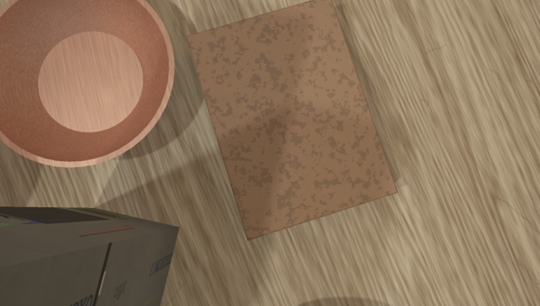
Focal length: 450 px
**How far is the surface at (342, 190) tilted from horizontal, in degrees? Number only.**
0

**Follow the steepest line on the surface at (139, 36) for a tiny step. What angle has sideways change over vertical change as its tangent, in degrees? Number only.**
44

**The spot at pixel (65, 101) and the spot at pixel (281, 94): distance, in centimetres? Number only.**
13.0

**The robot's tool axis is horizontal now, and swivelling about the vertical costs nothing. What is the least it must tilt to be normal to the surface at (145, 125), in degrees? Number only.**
35

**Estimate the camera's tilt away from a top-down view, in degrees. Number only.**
7

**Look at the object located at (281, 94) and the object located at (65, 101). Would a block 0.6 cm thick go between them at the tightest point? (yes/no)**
yes

